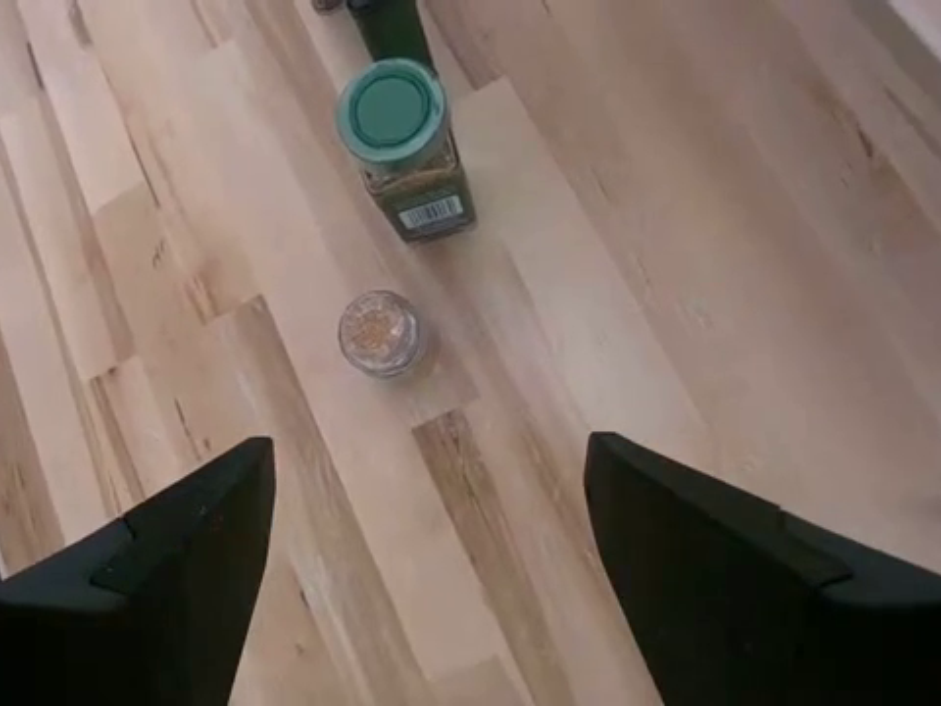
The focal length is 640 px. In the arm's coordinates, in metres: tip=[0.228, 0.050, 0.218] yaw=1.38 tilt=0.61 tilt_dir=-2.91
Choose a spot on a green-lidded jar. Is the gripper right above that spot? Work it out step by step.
Green-lidded jar: pixel (395, 104)
Where the gripper would land: (523, 472)
Offset right in the picture ≈ -0.036 m
Offset up in the picture ≈ 0.143 m
Picture right, in the arm's axes = (cos(yaw), sin(yaw)) = (cos(1.38), sin(1.38)) = (0.190, 0.982)
Picture up, in the arm's axes = (-sin(yaw), cos(yaw)) = (-0.982, 0.190)
Move = offset right · picture right + offset up · picture up = -0.036 · (0.190, 0.982) + 0.143 · (-0.982, 0.190) = (-0.147, -0.008) m
Target = tip + move = (0.228, 0.050) + (-0.147, -0.008) = (0.081, 0.042) m
Distance to move = √((-0.147)² + (-0.008)²) = 0.147 m
Lined up (within 0.02 m)? 0.147 ≥ 0.02, so no
